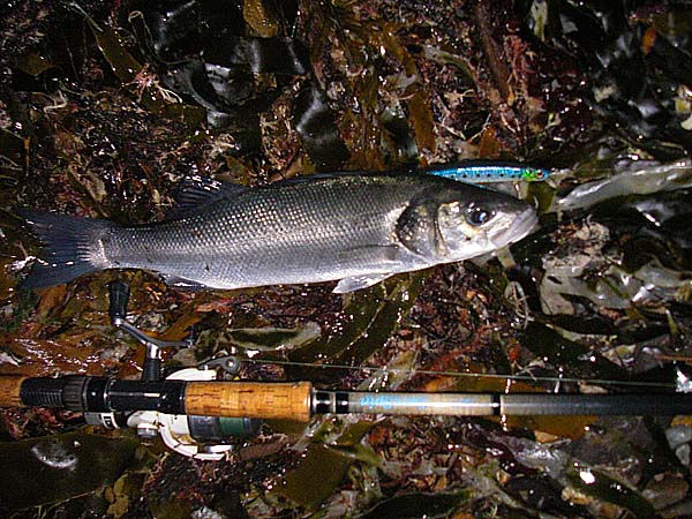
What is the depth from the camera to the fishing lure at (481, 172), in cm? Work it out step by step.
Edges: (426, 172), (552, 172)
Actual size parallel to the image plane ~ 12.3 cm
Size in pixels = 552 - 426 = 126 px
Focal length ~ 760 px
Distance = focal length * actual size / size in pixels = 760 * 12.3 / 126 = 74.2 cm
